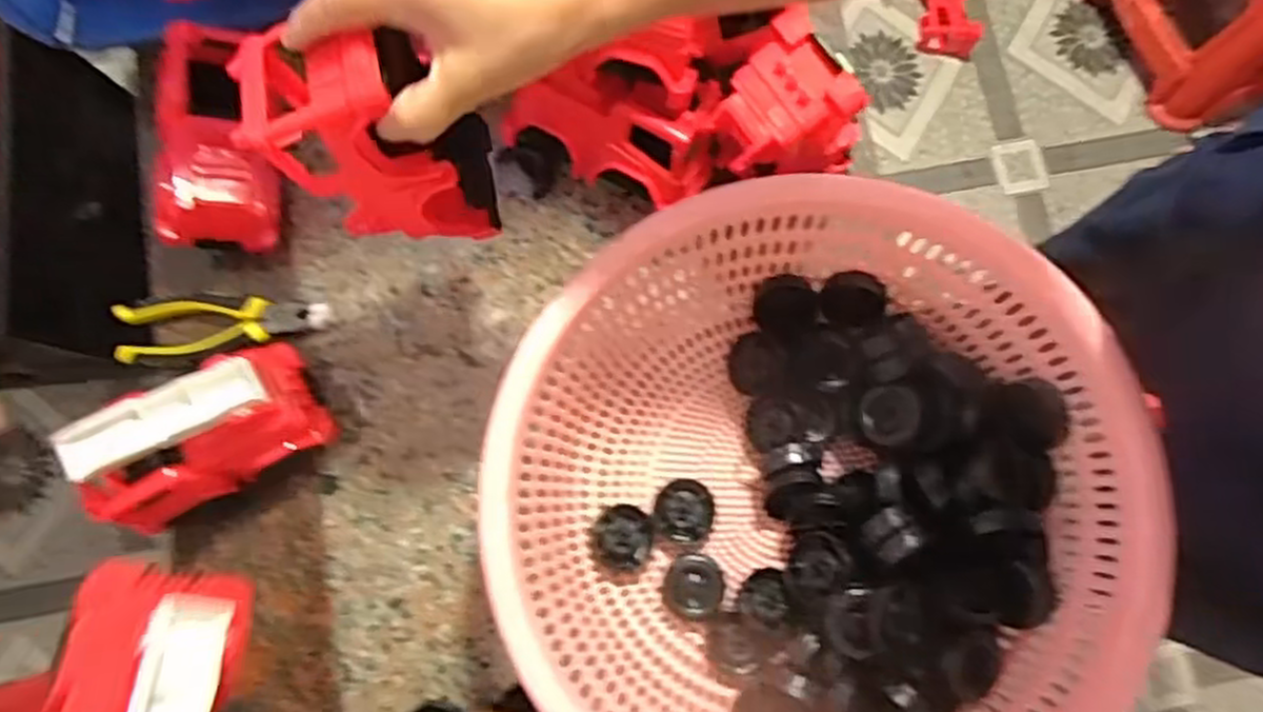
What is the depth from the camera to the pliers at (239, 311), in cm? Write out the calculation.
Edges: (115, 347), (333, 315)
True span parallel to the image plane ≈ 16.9 cm
Apparent span = √((333 - 115)² + (347 - 315)²) = 220 px
Focal length ≈ 810 px
Distance from the camera = focal length · true span / apparent span = 810 · 16.9 / 220 = 62.2 cm
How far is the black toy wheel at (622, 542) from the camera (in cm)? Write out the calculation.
Edges: (622, 503), (622, 572)
True span parallel to the image plane ≈ 4.9 cm
Apparent span = 572 - 503 = 69 px
Distance from the camera = focal length · true span / apparent span = 810 · 4.9 / 69 = 57.5 cm
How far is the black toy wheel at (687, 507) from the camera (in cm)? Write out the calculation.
Edges: (683, 478), (683, 544)
True span parallel to the image plane ≈ 4.8 cm
Apparent span = 544 - 478 = 66 px
Distance from the camera = focal length · true span / apparent span = 810 · 4.8 / 66 = 58.9 cm
